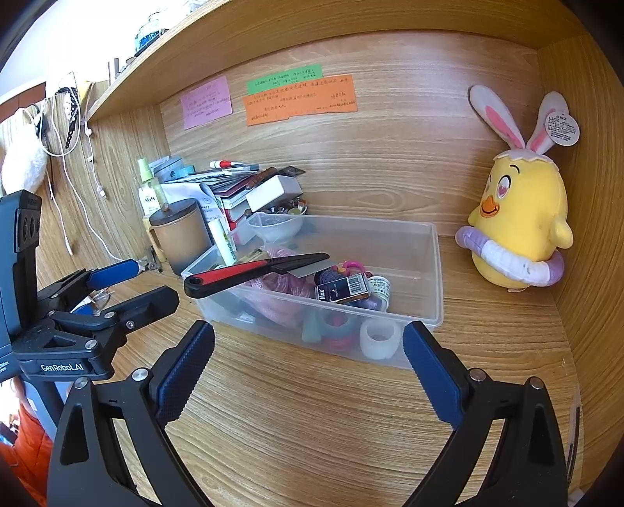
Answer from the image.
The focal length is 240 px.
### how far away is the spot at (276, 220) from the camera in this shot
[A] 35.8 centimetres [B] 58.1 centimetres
[A]

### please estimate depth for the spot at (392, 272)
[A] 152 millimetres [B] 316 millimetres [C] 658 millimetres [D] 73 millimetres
[B]

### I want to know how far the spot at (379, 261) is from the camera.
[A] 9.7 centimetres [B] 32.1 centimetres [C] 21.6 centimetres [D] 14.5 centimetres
[B]

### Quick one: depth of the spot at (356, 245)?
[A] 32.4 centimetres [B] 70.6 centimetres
[A]

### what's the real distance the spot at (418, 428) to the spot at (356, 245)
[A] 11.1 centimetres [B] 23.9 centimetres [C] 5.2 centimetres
[B]

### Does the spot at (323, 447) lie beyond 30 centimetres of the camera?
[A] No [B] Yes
[A]

